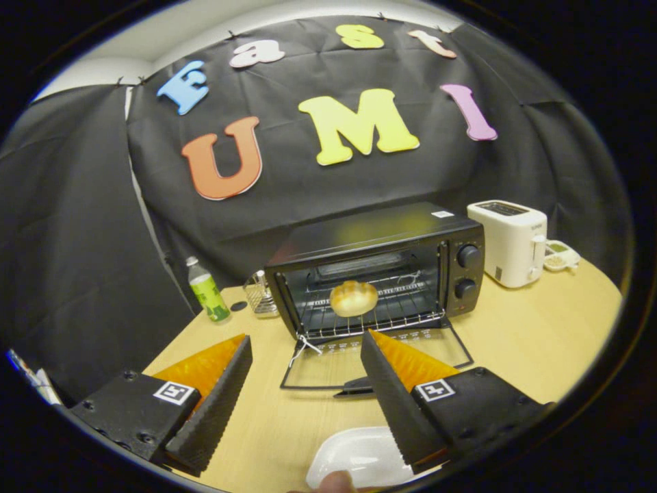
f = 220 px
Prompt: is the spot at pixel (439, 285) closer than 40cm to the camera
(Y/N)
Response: Y

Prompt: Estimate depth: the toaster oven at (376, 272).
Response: 51.7cm

